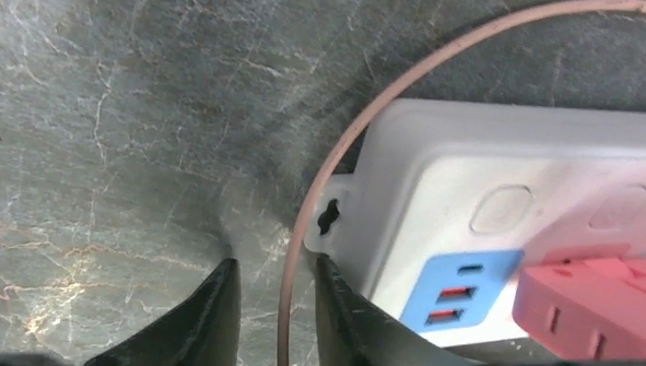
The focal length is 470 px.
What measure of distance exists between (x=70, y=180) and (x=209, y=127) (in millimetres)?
38

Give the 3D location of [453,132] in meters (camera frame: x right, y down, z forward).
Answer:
(0.032, -0.012, 0.121)

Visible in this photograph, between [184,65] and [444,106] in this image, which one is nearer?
[184,65]

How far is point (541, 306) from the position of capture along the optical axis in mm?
143

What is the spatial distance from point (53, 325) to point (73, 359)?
0.065ft

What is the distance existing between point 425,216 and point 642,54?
87mm

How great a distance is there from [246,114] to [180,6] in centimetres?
3.1

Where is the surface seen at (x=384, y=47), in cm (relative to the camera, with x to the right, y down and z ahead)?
(1.5, -3.4, 12.4)

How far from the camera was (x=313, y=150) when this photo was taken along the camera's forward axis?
13.5cm

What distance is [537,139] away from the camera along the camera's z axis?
0.422 feet

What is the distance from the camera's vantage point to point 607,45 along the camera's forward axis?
14.6cm

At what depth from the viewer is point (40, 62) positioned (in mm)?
99

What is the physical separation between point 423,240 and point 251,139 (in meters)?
0.06

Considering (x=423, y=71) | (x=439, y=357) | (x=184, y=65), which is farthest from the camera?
(x=423, y=71)

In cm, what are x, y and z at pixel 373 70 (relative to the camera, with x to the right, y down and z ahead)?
(1.3, -2.9, 12.6)

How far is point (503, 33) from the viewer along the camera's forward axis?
0.13 metres

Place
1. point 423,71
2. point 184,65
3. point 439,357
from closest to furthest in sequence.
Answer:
point 439,357, point 184,65, point 423,71

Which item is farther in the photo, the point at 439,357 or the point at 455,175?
the point at 455,175

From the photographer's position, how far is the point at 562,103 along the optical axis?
0.15 m

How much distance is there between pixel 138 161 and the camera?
4.71 inches

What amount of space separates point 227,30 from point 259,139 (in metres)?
0.03

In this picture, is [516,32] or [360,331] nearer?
[360,331]

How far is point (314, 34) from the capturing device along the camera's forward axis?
0.12 metres
